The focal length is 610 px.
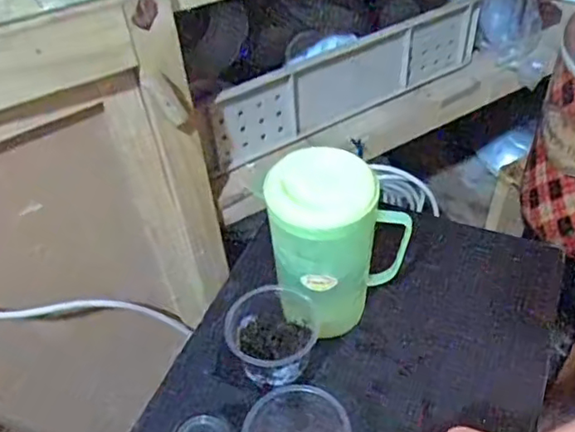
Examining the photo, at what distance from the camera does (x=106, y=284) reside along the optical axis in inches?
34.92

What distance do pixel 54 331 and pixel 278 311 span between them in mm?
417

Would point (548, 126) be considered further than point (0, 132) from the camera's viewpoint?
Yes

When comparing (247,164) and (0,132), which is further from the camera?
(247,164)

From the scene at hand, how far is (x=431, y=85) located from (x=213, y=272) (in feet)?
1.643

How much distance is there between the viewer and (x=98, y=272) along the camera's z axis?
2.854 ft

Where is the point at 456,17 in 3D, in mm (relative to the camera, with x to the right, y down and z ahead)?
(291, -342, 1031)

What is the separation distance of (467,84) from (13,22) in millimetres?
755

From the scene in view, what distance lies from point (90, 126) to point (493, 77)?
0.718 m

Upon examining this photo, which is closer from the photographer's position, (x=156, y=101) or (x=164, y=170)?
(x=156, y=101)

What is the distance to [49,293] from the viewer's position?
844 mm

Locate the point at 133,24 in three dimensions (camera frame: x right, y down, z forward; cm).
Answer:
(-16.2, -20.3, 67.4)

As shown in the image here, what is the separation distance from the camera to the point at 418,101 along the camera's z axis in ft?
3.539

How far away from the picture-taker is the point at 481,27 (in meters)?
1.073

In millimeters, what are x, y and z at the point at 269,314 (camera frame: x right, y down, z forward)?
(-18, 97, 605)

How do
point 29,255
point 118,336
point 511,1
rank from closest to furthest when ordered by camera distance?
1. point 29,255
2. point 118,336
3. point 511,1

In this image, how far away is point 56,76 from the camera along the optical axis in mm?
681

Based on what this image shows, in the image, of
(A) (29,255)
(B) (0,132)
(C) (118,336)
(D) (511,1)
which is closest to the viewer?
(B) (0,132)

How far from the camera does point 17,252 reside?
31.57 inches

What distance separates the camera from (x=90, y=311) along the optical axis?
890mm

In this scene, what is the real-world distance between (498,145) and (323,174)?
1056 millimetres

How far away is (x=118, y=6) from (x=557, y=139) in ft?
1.937

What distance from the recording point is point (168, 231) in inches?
34.76
